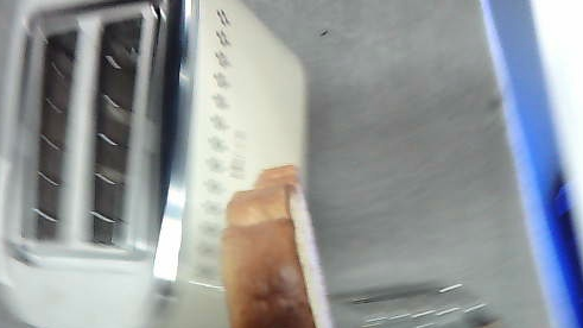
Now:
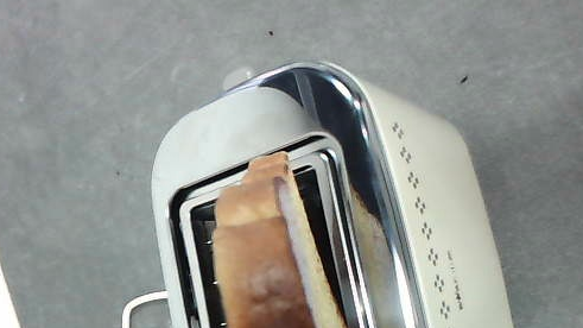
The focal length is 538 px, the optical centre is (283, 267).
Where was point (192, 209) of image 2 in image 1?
[49, 34]
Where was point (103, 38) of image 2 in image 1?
out of view
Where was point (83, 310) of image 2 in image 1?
out of view
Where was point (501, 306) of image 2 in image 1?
hidden
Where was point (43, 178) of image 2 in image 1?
out of view
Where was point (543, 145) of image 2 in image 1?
[361, 101]
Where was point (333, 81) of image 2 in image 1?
out of view
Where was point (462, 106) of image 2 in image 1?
[316, 54]
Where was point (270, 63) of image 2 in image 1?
out of view
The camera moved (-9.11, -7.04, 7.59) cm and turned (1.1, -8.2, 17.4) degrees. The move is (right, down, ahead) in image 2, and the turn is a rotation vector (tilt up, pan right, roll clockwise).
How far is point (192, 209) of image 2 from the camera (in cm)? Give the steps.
Match in image 1: (49, 34)
Lens distortion: small
With the camera's turn undone = (49, 34) rotated by (-1.1, 8.2, -17.4) degrees = (83, 123)
Shift in x = 83 − 192 = -109 px
Pixels from centre = 83 − 283 = -200 px
Depth = (focal length × move right − pixels from centre × move ahead) / shift = (538 × (-9.11) − (-200) × 7.59) / (-109) = (-4901.18 − (-1518)) / (-109) = -3383.18 / (-109) = 31.0 cm
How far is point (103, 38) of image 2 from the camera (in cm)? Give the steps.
Match in image 1: out of view, so can't triangulate
Depth ≈ 62.4 cm
